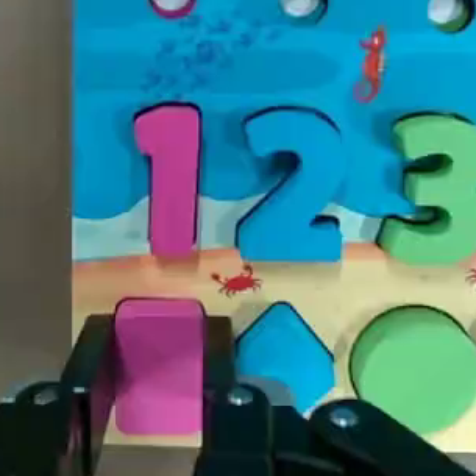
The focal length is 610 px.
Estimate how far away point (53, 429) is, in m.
0.10
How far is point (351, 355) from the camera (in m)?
0.16
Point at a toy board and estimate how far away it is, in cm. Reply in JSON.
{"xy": [383, 33], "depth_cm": 14.9}
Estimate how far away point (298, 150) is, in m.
0.15
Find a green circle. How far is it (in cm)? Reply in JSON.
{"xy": [417, 369], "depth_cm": 16.0}
